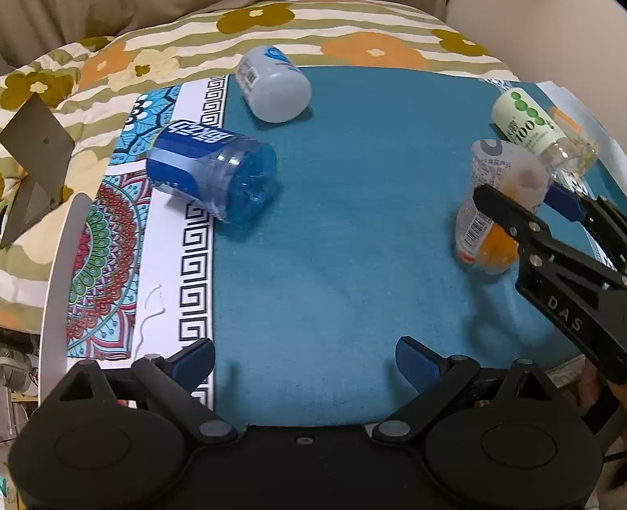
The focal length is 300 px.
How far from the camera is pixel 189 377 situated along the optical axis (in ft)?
0.365

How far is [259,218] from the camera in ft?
0.779

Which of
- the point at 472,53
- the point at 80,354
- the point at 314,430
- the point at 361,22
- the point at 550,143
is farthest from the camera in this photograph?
the point at 361,22

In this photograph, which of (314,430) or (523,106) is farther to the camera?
(523,106)

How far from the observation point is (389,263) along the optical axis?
22.2 cm

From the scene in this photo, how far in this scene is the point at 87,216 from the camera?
0.221 m

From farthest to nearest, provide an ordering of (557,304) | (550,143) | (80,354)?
(550,143), (80,354), (557,304)

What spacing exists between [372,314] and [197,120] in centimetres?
26.9

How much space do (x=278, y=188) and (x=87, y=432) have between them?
0.747 feet

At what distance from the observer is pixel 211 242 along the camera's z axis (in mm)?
227

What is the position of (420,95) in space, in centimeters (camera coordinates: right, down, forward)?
(13.4, -20.0, 32.4)

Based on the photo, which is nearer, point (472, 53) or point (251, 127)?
point (251, 127)

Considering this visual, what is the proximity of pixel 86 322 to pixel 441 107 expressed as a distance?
42.6 centimetres

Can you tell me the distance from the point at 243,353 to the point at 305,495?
0.159 meters

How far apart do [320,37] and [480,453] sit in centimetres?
97.2

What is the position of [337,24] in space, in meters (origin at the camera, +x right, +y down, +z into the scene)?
(0.082, -0.748, 0.772)

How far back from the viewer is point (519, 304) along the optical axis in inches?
8.14

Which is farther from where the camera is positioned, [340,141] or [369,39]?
[369,39]

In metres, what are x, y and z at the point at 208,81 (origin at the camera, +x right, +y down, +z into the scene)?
(-0.133, -0.226, 0.330)

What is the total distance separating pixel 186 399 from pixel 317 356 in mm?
131

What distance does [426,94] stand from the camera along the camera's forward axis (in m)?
0.326

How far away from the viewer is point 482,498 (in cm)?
3.3

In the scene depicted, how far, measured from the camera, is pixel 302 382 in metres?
0.183
